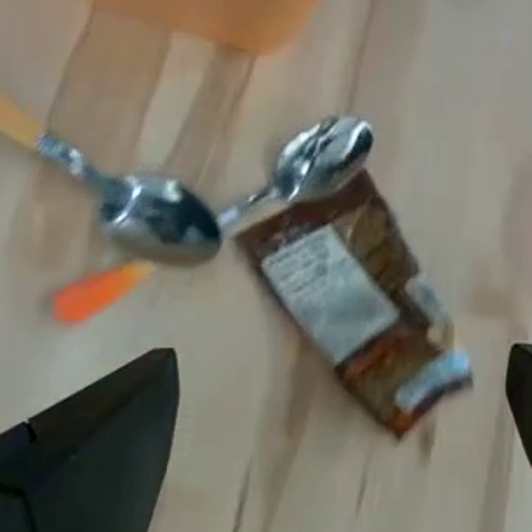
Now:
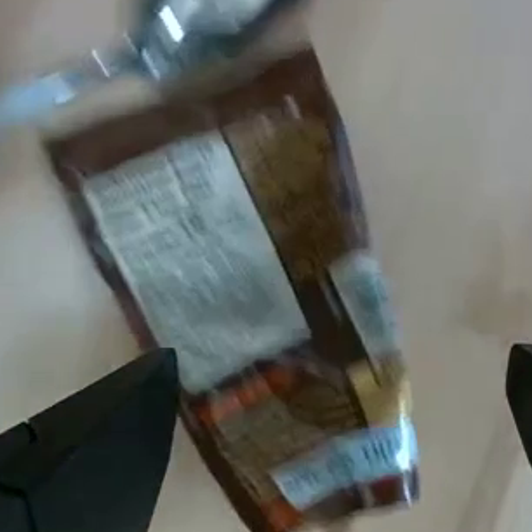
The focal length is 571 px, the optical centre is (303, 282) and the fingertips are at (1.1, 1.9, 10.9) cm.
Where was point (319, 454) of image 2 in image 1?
[417, 376]
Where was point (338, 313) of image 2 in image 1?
[410, 305]
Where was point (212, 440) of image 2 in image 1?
[355, 387]
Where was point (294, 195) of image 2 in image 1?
[374, 248]
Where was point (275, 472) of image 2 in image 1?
[394, 392]
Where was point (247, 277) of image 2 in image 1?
[357, 295]
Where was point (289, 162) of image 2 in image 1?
[368, 232]
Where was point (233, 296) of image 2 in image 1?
[350, 306]
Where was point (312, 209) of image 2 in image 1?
[386, 254]
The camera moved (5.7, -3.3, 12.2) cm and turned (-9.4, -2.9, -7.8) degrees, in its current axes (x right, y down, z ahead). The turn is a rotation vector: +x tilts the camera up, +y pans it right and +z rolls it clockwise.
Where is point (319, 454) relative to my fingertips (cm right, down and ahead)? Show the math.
Match in image 1: (417, 376)
Lens distortion: small
Corrected for the turn = (417, 376) rotated by (9.4, 2.9, 7.8) degrees = (438, 299)
Disparity in y = 299 - 454 = -155 px
Pixels from centre = 299 - 282 = 17 px
Depth = (focal length * move down - pixels from centre * move ahead) / disparity = (571 * (-3.3) - 17 * 12.2) / (-155) = (-1884.3 - 207.4) / (-155) = -2091.7 / (-155) = 13.5 cm
Right of the camera = (x - centre x) * depth / focal length = (319 - 303) * 13.5 / 571 = 0.4 cm
Down from the camera = (y - centre y) * depth / focal length = (454 - 282) * 13.5 / 571 = 4.1 cm
From the fingertips = (right, down, depth) - fingertips = (0.4, 4.1, 13.5) - (1.1, 1.9, 10.9) = (-0.7, 2.2, 2.6) cm
Would the fingertips close on that exact spot? no
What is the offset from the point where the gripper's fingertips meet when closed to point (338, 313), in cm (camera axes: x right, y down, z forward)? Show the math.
Match in image 1: (410, 305)
Lens distortion: small
Corrected for the turn = (410, 305) rotated by (9.4, 2.9, 7.8) degrees = (443, 228)
Disparity in x = 443 - 338 = 105 px
Pixels from centre = 443 - 303 = 140 px
Depth = (focal length * move right - pixels from centre * move ahead) / disparity = (571 * 5.7 - 140 * 12.2) / 105 = (3254.7 - 1708) / 105 = 1546.7 / 105 = 14.7 cm
Right of the camera = (x - centre x) * depth / focal length = (338 - 303) * 14.7 / 571 = 0.9 cm
Down from the camera = (y - centre y) * depth / focal length = (313 - 282) * 14.7 / 571 = 0.8 cm
From the fingertips = (right, down, depth) - fingertips = (0.9, 0.8, 14.7) - (1.1, 1.9, 10.9) = (-0.2, -1.1, 3.8) cm
Would the fingertips close on that exact spot? no
